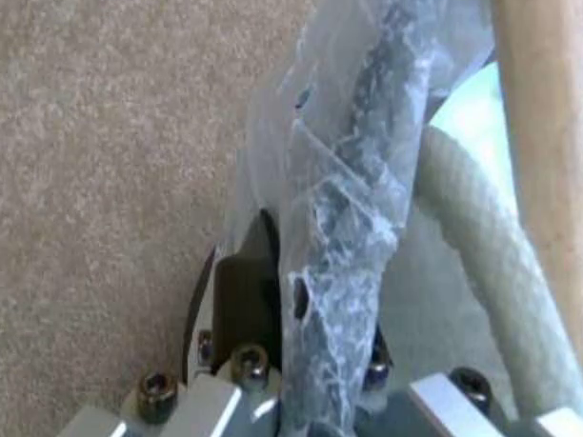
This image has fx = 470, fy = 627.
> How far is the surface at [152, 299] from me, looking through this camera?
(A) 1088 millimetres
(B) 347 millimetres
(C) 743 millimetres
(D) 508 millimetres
B
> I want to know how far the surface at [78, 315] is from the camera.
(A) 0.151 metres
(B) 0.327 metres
B
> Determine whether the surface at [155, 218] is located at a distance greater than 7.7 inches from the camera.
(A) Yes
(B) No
A
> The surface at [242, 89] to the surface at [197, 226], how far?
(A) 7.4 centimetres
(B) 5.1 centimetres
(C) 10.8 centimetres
C
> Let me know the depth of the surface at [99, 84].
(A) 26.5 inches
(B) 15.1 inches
B
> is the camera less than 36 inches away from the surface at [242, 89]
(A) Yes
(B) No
A
